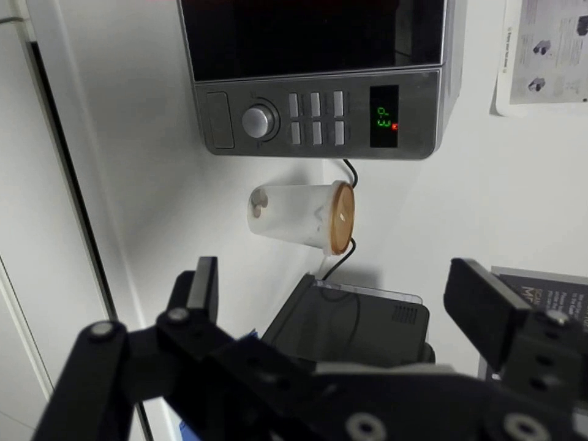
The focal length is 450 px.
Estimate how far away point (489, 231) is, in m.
0.775
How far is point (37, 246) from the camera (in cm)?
48.9
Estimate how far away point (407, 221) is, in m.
0.833
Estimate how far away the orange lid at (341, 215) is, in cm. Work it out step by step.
Actual size: about 9.0 cm
Endpoints: (339, 253), (344, 182)
Size in the image = sqrt((344 - 339)^2 + (253 - 182)^2) = 71 px
Distance = focal length * actual size / size in the image = 450 * 9.0 / 71 = 57.0 cm
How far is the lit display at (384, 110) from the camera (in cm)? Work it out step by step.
Actual size: about 5.2 cm
Endpoints: (384, 85), (384, 147)
Size in the image = 147 - 85 = 62 px
Distance = focal length * actual size / size in the image = 450 * 5.2 / 62 = 37.7 cm
